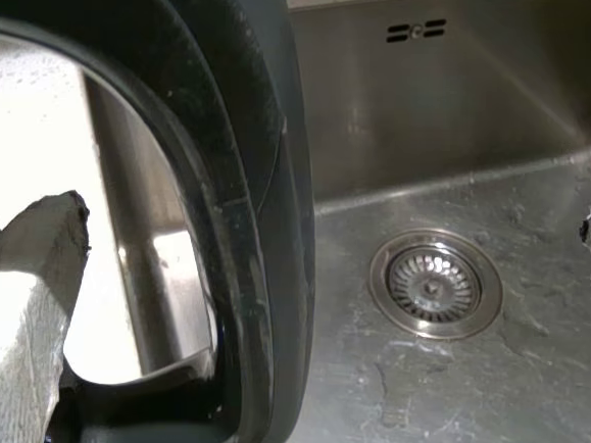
Can you estimate how wide the drain at (x=436, y=286) actually is? I need it in mm.
about 117 mm

